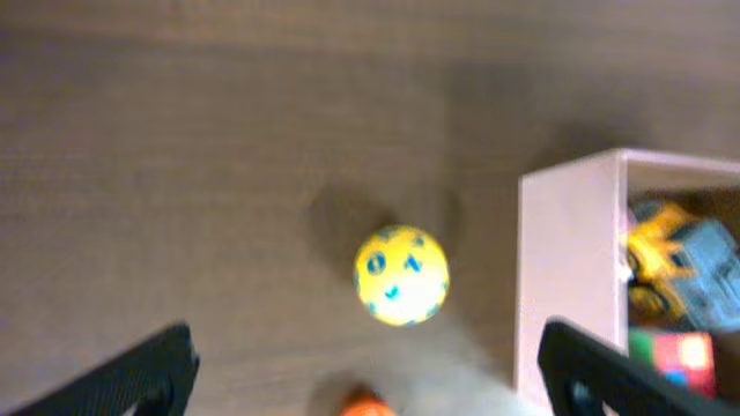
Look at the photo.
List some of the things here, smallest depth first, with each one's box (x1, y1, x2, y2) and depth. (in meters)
yellow ball: [355, 225, 450, 326]; 0.238 m
white box: [515, 149, 740, 408]; 0.266 m
colorful cube: [629, 328, 716, 398]; 0.290 m

